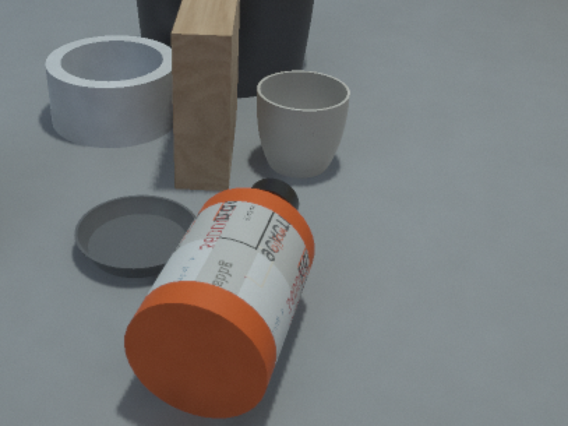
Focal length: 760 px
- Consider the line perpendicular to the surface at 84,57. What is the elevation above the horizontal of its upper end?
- 0°.
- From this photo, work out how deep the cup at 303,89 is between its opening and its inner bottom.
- 5 centimetres.
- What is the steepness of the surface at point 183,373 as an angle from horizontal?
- 90°.
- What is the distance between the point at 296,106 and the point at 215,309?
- 26 centimetres.
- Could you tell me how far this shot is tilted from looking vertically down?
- 55°.
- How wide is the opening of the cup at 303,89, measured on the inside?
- 6 centimetres.
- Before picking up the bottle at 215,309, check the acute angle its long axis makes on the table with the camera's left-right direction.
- 76°.
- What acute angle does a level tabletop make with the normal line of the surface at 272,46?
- 5°.
